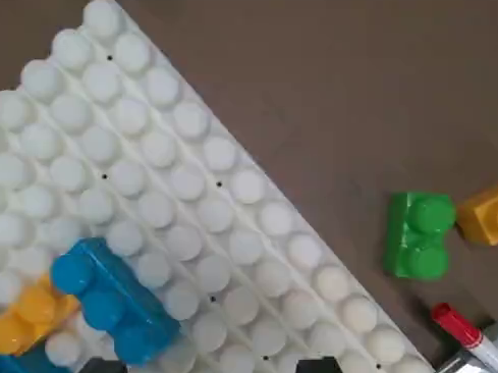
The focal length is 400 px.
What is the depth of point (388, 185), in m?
0.32
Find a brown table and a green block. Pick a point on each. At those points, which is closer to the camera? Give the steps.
Brown table: at (337, 86), depth: about 31.1 cm
Green block: at (416, 233), depth: about 27.7 cm
Depths: 27.7 < 31.1
Closer to the camera: green block
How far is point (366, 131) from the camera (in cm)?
31.3
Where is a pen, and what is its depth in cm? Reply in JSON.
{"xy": [475, 345], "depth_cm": 27.4}
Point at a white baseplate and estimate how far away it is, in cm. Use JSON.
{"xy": [207, 197], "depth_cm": 29.3}
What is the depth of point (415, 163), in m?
0.31
